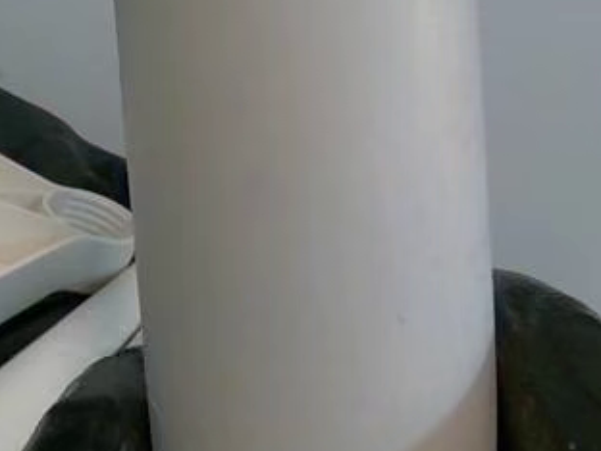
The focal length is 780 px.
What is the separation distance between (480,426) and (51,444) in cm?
3.8

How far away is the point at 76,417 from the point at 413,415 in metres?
0.03

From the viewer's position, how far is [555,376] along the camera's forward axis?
67 mm

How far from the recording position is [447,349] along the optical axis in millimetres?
68

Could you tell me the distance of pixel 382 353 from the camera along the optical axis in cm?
6.5

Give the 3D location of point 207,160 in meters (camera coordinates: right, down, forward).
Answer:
(-0.008, -0.005, 0.065)

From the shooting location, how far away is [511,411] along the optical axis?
0.07m

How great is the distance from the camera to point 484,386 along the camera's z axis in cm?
7.2

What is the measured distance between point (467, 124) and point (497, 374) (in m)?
0.02

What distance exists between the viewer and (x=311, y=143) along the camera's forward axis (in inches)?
2.51

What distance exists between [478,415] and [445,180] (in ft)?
0.07

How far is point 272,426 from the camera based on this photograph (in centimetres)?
6.4

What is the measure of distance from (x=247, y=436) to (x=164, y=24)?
0.04 meters

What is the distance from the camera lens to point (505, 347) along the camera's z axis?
0.242 feet

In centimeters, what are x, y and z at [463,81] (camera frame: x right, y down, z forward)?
(1.4, -1.3, 7.1)

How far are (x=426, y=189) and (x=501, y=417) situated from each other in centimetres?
2.4

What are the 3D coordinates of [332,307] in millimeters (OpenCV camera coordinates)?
(3, 7, 64)

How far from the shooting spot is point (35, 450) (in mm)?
67
